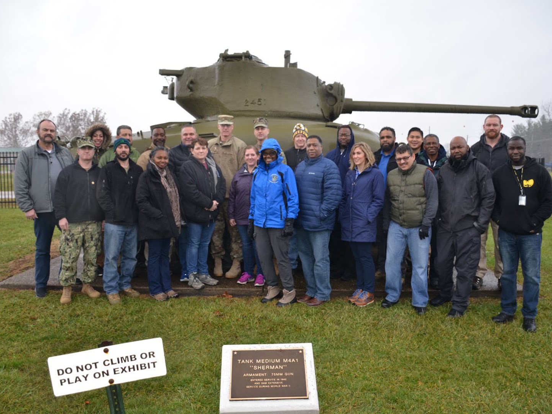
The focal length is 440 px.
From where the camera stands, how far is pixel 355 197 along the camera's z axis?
5.34 metres

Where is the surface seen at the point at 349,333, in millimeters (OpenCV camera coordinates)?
(789, 1354, 4707)

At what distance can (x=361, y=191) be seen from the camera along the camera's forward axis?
5.30m

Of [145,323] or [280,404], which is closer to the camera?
[280,404]

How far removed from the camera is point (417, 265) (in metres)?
5.27

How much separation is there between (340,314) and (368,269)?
2.31ft

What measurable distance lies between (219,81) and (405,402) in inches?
228

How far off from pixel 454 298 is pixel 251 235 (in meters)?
2.60

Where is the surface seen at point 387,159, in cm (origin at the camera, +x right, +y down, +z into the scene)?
(150, -63, 589)

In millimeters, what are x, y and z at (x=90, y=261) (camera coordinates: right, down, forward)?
(-2417, 707, 5764)

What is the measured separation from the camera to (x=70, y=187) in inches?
216

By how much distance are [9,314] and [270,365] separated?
3.76 m

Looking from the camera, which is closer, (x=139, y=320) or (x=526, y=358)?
(x=526, y=358)

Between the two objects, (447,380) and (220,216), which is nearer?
(447,380)

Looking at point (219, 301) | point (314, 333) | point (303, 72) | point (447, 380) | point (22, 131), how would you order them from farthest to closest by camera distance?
point (22, 131)
point (303, 72)
point (219, 301)
point (314, 333)
point (447, 380)

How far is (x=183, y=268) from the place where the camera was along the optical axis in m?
6.37

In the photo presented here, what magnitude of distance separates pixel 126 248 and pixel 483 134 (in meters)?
4.94

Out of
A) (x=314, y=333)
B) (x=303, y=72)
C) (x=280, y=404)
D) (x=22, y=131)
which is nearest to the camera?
(x=280, y=404)

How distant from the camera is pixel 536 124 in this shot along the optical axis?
6422cm

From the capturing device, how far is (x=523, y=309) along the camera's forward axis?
5015mm

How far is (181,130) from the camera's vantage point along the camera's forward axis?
627 centimetres

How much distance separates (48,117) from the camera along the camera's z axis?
181 feet

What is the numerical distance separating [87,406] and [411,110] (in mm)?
8058
